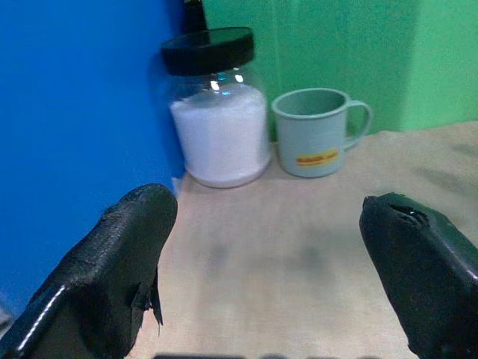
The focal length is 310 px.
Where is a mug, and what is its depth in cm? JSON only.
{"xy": [308, 140], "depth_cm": 32.7}
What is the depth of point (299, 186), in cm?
34.8
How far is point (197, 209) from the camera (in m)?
0.339
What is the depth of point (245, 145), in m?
0.346
